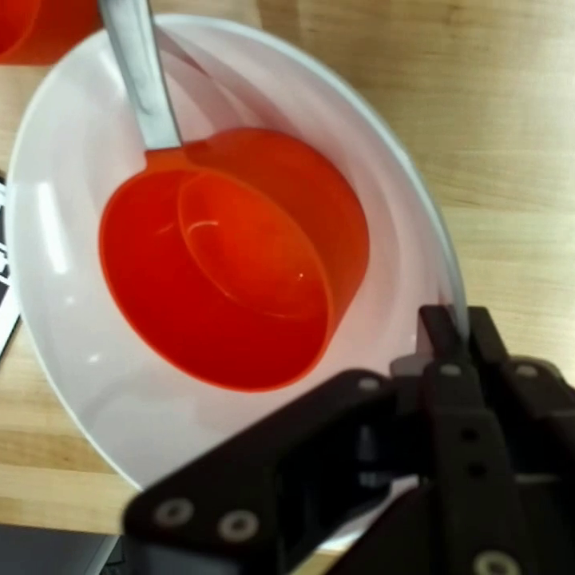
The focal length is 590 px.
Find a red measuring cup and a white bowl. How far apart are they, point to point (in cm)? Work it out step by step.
Red measuring cup: at (236, 240), depth ≈ 22.1 cm
White bowl: at (155, 416), depth ≈ 23.9 cm
Offset across the image ≈ 7.9 cm
Depth offset = 23.9 − 22.1 = 1.8 cm
Total distance = √(offset across the image² + depth offset²) = √(7.9² + 1.8²) = 8.1 cm
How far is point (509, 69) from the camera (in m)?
0.267
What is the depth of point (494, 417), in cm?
10.4
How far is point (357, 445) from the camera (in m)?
0.115
